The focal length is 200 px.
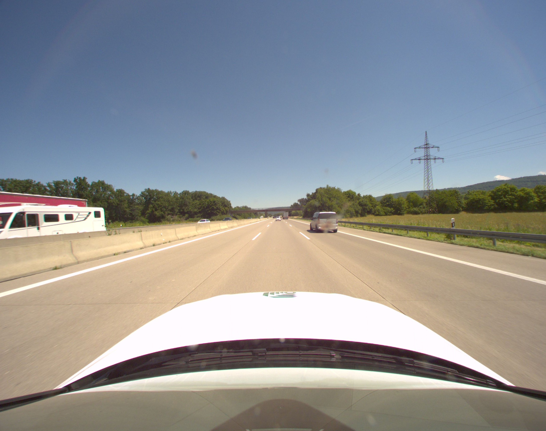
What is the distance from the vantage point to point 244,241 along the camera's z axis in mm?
12720

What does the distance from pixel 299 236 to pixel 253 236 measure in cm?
353

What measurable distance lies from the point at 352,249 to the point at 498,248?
5.75m

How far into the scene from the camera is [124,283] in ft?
15.4

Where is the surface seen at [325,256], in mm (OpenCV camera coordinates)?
(1815, 1541, 7627)

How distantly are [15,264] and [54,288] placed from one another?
224 cm

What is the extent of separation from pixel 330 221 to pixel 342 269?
1158cm

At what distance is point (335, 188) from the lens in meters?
75.4

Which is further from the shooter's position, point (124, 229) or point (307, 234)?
point (307, 234)

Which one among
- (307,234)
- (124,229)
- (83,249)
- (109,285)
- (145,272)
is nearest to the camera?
(109,285)

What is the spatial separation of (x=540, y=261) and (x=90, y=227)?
85.4 ft

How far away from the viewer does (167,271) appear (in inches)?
228

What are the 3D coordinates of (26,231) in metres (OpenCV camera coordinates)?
(-15.97, 1.08, 13.03)

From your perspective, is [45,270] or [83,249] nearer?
[45,270]

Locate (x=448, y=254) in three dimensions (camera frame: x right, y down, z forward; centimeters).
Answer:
(643, 149, 765)

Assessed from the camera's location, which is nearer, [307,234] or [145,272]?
[145,272]

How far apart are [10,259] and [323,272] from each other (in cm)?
823

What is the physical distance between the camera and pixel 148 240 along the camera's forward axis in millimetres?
11050

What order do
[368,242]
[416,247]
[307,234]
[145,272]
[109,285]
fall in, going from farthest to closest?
[307,234] > [368,242] > [416,247] > [145,272] > [109,285]

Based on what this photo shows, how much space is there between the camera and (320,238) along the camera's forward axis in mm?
13963

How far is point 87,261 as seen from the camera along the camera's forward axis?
24.0 feet

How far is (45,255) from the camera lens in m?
6.16

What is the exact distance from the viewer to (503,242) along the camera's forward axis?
10203 millimetres
